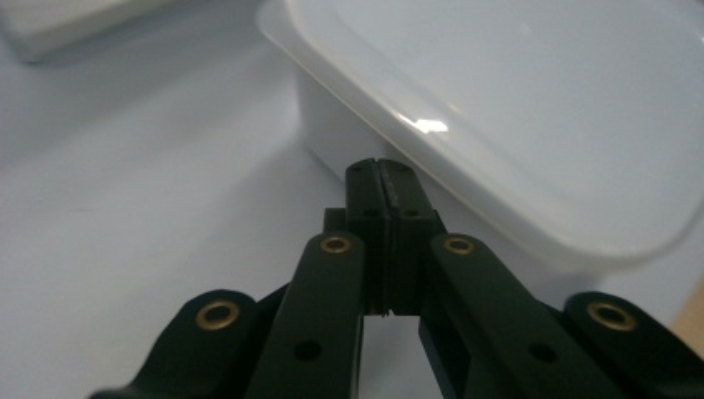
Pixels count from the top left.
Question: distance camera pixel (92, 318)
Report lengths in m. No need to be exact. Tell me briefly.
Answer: 0.12 m.

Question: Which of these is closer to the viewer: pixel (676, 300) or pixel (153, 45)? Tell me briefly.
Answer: Pretty sure it's pixel (676, 300).

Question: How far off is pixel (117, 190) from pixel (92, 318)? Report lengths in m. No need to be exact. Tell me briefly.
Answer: Just about 0.05 m.

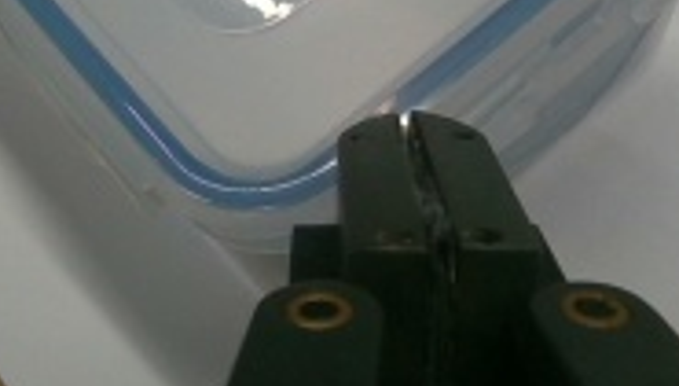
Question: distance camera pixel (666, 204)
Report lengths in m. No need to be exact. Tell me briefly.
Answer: 0.17 m.

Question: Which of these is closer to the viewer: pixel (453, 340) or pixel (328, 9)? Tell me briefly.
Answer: Pretty sure it's pixel (453, 340).

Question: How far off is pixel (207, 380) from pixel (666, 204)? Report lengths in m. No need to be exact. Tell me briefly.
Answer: Just about 0.10 m.

